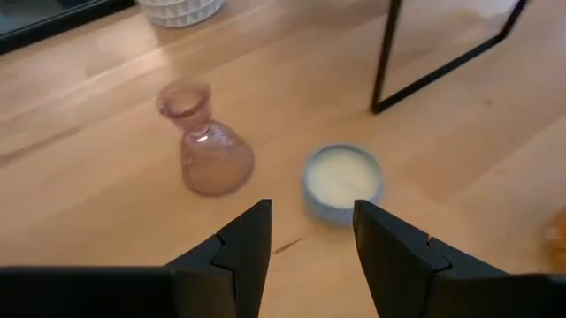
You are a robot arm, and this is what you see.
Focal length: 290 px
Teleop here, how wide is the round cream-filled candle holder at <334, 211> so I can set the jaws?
6.1 cm.
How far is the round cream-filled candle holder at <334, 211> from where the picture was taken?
20.9 cm.
